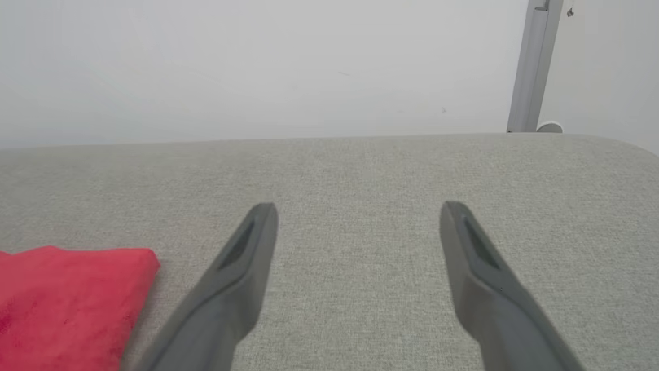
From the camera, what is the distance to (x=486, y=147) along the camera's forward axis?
0.419 meters

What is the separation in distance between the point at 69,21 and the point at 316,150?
0.438 meters

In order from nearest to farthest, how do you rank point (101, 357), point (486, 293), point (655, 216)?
point (486, 293) → point (101, 357) → point (655, 216)

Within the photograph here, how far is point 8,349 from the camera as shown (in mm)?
222

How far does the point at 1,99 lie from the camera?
25.51 inches

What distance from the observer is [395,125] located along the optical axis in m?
0.638

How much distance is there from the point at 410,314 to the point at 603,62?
604 millimetres

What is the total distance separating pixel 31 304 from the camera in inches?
9.36

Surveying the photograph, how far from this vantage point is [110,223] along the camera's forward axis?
358 millimetres

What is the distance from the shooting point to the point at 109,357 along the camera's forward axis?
0.781 feet

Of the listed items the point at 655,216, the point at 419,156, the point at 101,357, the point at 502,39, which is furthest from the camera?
the point at 502,39

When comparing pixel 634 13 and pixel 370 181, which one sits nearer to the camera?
pixel 370 181

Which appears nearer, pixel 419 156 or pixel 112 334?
pixel 112 334

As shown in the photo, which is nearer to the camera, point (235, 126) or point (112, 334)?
point (112, 334)

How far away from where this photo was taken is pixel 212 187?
0.389 metres

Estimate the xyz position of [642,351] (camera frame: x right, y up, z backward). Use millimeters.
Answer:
(184, -98, -232)

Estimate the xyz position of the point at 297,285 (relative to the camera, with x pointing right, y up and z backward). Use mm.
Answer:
(-21, -69, -288)

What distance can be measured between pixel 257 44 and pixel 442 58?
0.275 m

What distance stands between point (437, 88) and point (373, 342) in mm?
447

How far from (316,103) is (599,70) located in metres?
0.475

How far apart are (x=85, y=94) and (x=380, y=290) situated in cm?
59.2

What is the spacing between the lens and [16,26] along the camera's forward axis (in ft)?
1.904

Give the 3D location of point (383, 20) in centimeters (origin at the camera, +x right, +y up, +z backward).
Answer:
(7.8, 23.5, -55.1)
